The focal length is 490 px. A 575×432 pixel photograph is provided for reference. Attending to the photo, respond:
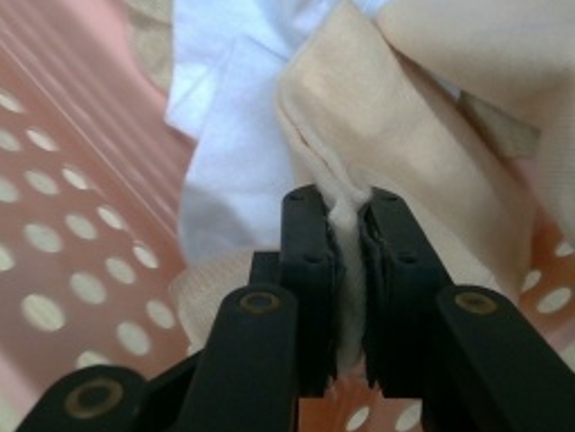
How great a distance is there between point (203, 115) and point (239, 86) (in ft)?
0.05

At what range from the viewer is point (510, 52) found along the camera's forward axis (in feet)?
0.26

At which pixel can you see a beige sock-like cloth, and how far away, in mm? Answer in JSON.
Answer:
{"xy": [382, 113], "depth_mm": 115}

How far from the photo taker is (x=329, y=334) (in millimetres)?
82

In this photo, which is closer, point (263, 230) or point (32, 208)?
point (32, 208)

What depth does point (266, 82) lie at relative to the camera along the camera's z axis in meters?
0.13

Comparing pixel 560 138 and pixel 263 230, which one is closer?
pixel 560 138

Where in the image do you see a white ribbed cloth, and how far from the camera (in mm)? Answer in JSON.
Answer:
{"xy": [270, 37], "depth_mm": 131}

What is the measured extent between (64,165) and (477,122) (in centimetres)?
11.3

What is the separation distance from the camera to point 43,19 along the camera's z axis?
156 mm

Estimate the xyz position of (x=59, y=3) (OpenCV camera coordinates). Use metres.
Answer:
(-0.074, -0.069, 0.155)

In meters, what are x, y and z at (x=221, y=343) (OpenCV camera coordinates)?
(-0.008, 0.016, 0.063)

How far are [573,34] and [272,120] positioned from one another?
0.08 m

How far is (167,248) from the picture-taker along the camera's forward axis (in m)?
0.15

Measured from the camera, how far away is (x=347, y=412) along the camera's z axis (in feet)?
0.43

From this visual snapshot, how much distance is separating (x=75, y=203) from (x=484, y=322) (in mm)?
107

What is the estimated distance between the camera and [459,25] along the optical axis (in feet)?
0.29

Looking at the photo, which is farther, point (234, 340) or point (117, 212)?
point (117, 212)

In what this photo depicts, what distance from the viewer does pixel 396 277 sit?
0.248 ft
